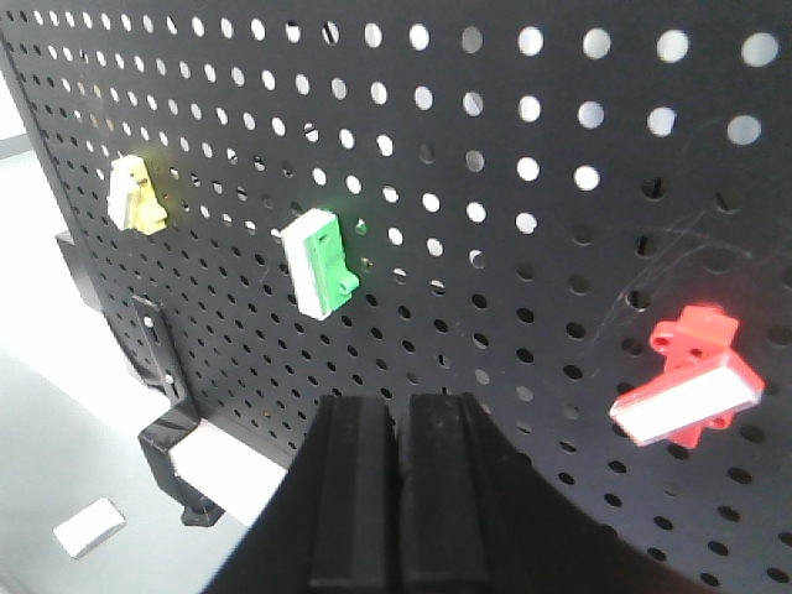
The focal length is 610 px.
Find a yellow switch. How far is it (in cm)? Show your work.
Location: (133, 207)
Endpoints: (114, 161), (146, 234)
Span in the image = sqrt((146 - 114)**2 + (234 - 161)**2) = 80 px
Physical span ~ 3.7 cm
Distance = focal length * physical span / span in the image = 610 * 3.7 / 80 = 28.2 cm
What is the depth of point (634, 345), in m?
0.183
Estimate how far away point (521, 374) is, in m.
0.214
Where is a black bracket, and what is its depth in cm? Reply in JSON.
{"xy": [177, 423], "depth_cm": 41.4}
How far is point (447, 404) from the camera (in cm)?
10.5
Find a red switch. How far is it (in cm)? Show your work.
Location: (705, 384)
Endpoints: (615, 421), (733, 351)
Span in the image = sqrt((733 - 615)**2 + (421 - 351)**2) = 137 px
Physical span ~ 3.6 cm
Distance = focal length * physical span / span in the image = 610 * 3.6 / 137 = 16.0 cm
